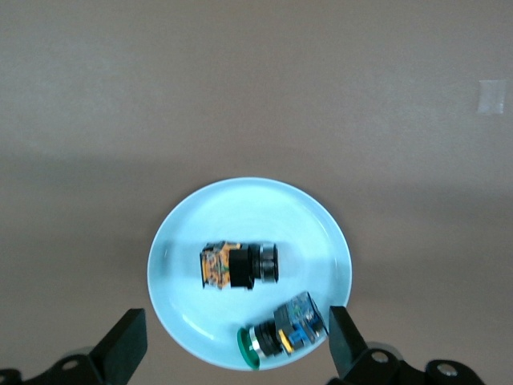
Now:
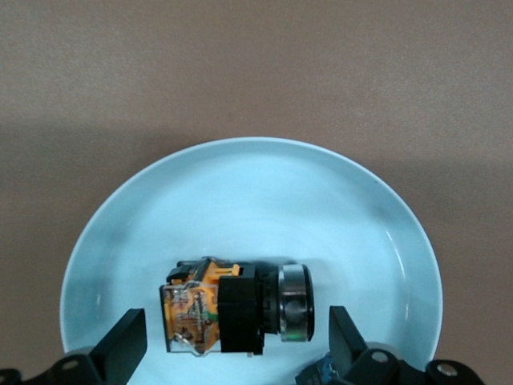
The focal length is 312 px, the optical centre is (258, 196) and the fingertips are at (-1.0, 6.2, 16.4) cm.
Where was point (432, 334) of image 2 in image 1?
[348, 283]
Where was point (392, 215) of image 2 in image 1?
[323, 217]
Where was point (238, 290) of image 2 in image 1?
[239, 255]
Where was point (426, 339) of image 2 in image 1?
[345, 286]
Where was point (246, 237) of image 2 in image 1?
[244, 228]
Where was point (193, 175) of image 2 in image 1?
[216, 195]
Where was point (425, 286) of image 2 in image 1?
[343, 255]
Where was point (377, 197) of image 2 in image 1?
[315, 208]
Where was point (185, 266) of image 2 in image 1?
[211, 244]
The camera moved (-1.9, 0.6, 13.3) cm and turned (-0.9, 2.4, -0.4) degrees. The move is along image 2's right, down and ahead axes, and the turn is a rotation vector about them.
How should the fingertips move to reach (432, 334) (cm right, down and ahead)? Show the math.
Match in image 1: (348, 283)
Lens distortion: small
With the camera's turn undone = (348, 283) rotated by (0.9, -2.4, 0.4) degrees = (333, 277)
Parallax in x = 333 - 432 = -99 px
Pixels from centre = 333 - 258 = 75 px
Depth = (focal length × move right - pixels from centre × move ahead) / parallax = (312 × (-1.9) - 75 × 13.3) / (-99) = (-592.8 - 997.5) / (-99) = -1590.3 / (-99) = 16.1 cm
Right of the camera ≈ 9.1 cm
Down from the camera ≈ 7.3 cm
Offset = (right, down, depth) - fingertips = (9.1, 7.3, 16.1) - (-1.0, 6.2, 16.4) = (10.1, 1.1, -0.3) cm
If I closed now, would that point be between the fingertips? no
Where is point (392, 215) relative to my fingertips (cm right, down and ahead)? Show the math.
Match in image 1: (323, 217)
Lens distortion: small
With the camera's turn undone = (323, 217) rotated by (0.9, -2.4, 0.4) degrees = (309, 212)
Parallax in x = 309 - 392 = -83 px
Pixels from centre = 309 - 258 = 51 px
Depth = (focal length × move right - pixels from centre × move ahead) / parallax = (312 × (-1.9) - 51 × 13.3) / (-83) = (-592.8 - 678.3) / (-83) = -1271.1 / (-83) = 15.3 cm
Right of the camera = (x - centre x) × depth / focal length = (392 - 258) × 15.3 / 312 = 6.6 cm
Down from the camera = (y - centre y) × depth / focal length = (215 - 196) × 15.3 / 312 = 0.9 cm
Offset = (right, down, depth) - fingertips = (6.6, 0.9, 15.3) - (-1.0, 6.2, 16.4) = (7.6, -5.3, -1.1) cm
If I closed now, would that point be between the fingertips? no
